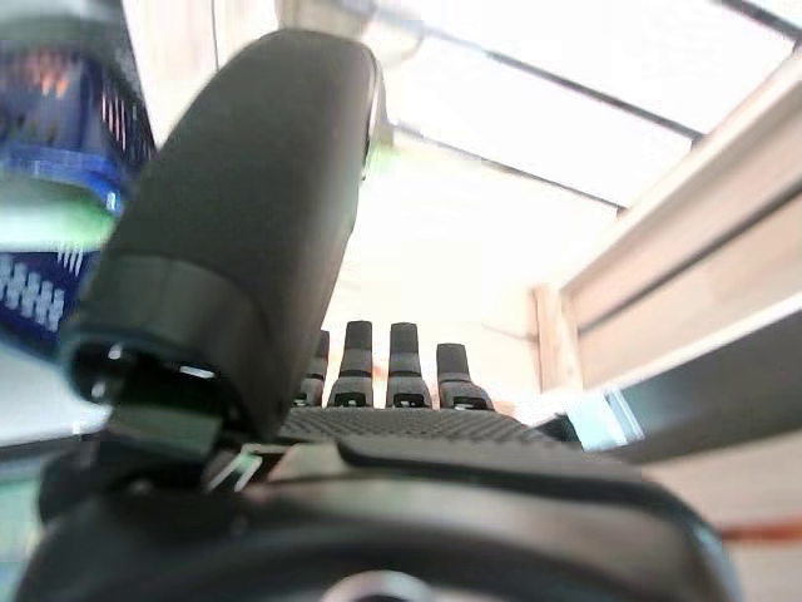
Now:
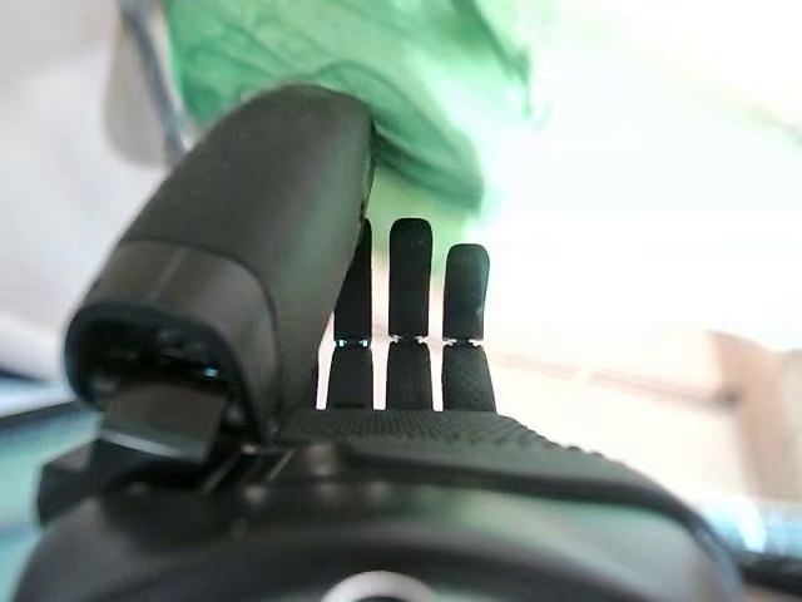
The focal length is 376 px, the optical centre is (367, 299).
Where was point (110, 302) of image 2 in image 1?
on the gripper
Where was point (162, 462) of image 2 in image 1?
on the gripper
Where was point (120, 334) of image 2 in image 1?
on the gripper
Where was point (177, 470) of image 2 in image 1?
on the gripper
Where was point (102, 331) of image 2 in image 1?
on the gripper
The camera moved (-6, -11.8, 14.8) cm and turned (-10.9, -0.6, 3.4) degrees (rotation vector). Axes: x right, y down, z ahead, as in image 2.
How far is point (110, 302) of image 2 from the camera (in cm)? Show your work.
Match in image 1: it moves with the camera, so can't triangulate
Estimated depth ≈ 5.1 cm
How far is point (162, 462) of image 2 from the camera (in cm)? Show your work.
Match in image 1: it moves with the camera, so can't triangulate
Estimated depth ≈ 5.0 cm
